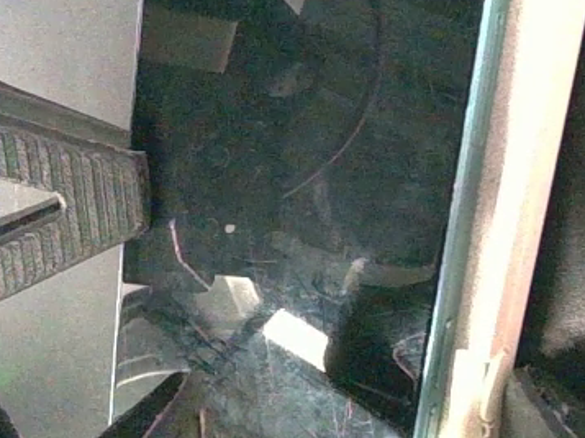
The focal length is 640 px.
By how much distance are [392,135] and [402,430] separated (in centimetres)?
4.8

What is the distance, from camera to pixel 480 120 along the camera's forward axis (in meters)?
0.092

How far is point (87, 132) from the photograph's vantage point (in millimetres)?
135

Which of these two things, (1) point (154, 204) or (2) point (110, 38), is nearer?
(1) point (154, 204)

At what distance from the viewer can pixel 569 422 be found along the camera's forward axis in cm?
7.2

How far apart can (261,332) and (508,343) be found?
2.03 inches

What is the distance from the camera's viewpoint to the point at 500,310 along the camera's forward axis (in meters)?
0.094

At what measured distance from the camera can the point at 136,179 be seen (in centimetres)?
13.4

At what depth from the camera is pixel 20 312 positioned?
0.247 m

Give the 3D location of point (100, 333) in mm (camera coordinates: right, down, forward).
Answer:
(-57, 34, 200)

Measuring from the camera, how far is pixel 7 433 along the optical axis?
27.2 cm

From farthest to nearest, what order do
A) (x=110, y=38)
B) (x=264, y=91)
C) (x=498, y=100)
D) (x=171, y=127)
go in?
(x=110, y=38) > (x=171, y=127) > (x=264, y=91) > (x=498, y=100)

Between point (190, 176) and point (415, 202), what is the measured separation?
5.8 centimetres

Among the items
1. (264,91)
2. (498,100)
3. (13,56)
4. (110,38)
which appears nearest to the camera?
(498,100)

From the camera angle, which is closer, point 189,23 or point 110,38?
point 189,23

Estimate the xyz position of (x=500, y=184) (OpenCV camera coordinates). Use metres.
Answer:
(0.030, -0.005, 0.091)

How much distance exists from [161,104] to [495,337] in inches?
3.50

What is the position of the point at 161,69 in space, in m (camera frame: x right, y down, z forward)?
(-0.029, -0.033, 0.144)

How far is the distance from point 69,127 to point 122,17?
52 millimetres

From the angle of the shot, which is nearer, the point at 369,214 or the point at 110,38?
the point at 369,214

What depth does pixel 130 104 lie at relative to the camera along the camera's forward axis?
0.174 metres

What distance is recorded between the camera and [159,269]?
153 mm

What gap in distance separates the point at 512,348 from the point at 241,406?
0.063m
